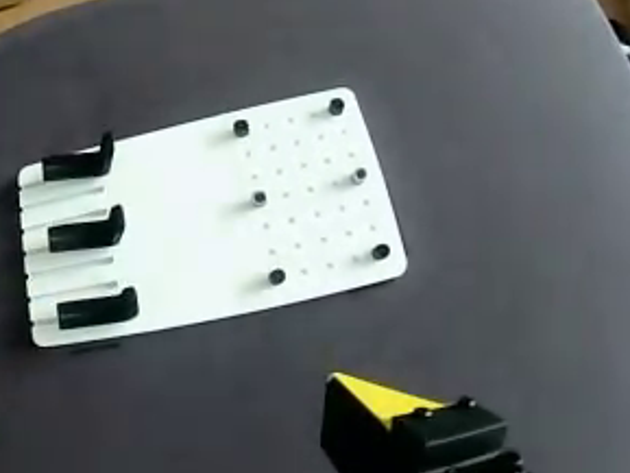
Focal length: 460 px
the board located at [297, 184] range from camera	14.0 inches
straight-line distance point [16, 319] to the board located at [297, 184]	10.1 inches
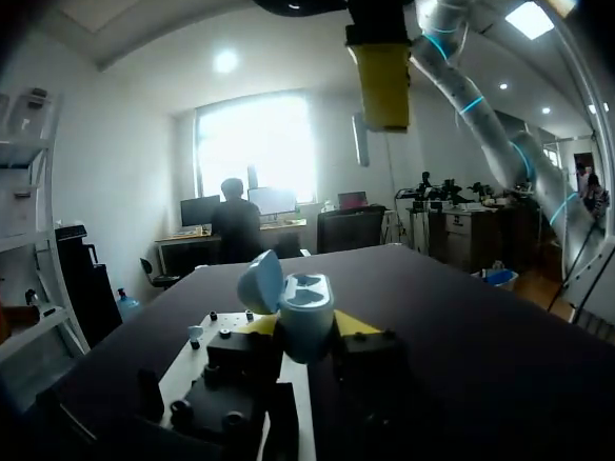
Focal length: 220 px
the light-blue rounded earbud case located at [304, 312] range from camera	3.4 inches
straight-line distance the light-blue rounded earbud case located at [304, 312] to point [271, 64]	105.4 inches
